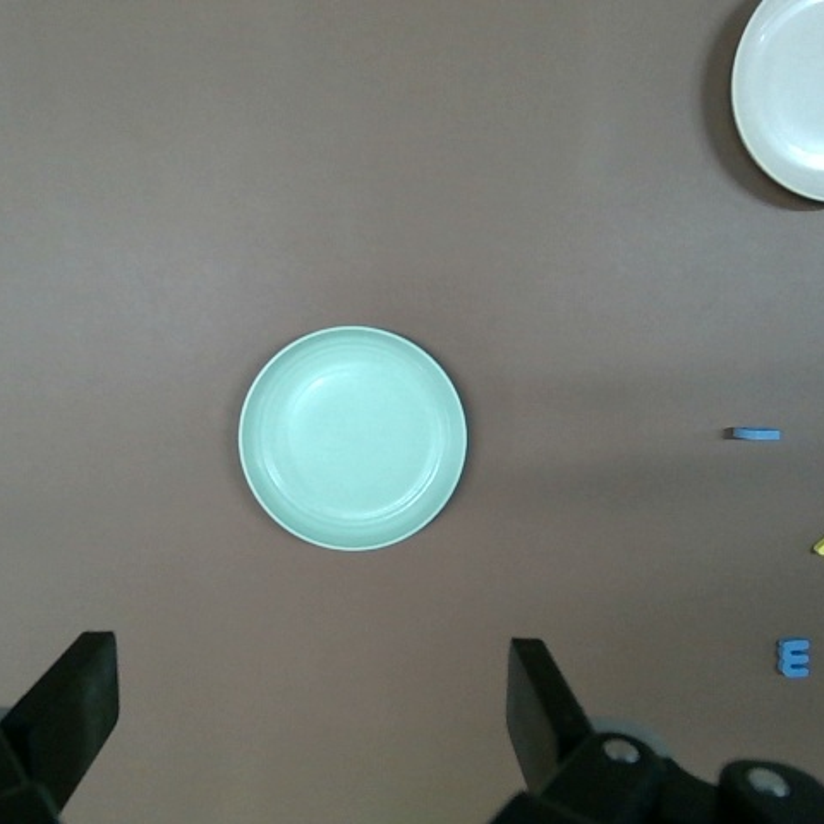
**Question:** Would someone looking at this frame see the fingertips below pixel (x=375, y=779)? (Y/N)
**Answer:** N

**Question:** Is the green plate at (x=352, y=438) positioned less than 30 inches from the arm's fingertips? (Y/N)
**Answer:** Y

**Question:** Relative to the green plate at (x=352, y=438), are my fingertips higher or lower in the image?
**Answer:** lower

